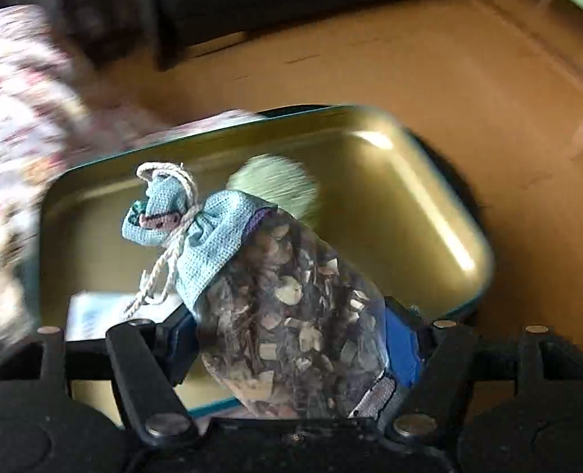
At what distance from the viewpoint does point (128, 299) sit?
24.6 cm

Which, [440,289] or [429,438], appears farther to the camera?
[440,289]

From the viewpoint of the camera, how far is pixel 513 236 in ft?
2.291

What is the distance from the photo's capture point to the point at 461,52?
994mm

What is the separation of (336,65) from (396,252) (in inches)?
32.09

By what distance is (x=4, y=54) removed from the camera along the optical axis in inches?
18.46

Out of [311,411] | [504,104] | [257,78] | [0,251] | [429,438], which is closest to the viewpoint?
[429,438]

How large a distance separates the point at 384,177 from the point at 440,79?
742 millimetres

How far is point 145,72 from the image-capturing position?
1.048 m

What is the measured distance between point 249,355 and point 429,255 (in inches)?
8.43

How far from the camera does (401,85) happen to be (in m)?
0.932

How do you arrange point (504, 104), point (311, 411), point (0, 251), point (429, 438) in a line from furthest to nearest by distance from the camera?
point (504, 104)
point (0, 251)
point (311, 411)
point (429, 438)

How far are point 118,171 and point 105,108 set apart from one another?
0.235 meters

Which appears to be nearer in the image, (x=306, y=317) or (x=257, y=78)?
(x=306, y=317)

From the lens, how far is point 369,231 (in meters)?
0.311

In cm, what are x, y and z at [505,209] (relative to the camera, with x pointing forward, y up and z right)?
(72.9, 4.5, 40.6)

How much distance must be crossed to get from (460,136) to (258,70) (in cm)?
51.8

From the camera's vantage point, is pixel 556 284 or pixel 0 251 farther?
pixel 556 284

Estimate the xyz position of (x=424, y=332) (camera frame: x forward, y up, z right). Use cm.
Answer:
(9.7, -2.4, 3.2)

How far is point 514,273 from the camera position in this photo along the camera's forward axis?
66.0 centimetres

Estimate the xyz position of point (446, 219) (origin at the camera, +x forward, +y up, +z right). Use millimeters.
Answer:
(297, 11, 114)

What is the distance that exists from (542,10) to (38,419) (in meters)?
1.569

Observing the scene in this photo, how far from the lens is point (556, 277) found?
2.117 feet
